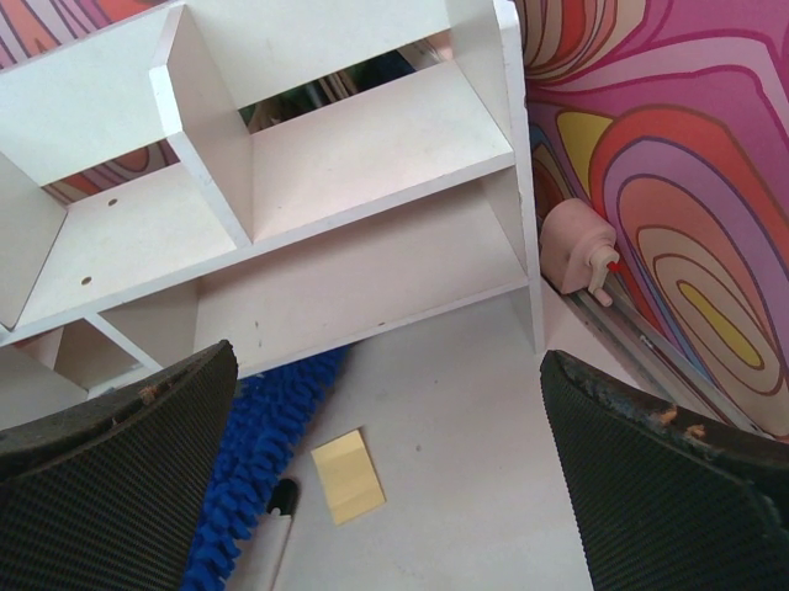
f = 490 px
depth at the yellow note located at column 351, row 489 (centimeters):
45.9
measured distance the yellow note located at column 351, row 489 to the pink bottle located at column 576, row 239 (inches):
12.9
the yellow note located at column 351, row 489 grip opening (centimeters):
5.1
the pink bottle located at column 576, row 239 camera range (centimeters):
49.0
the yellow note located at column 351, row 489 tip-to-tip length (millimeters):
77
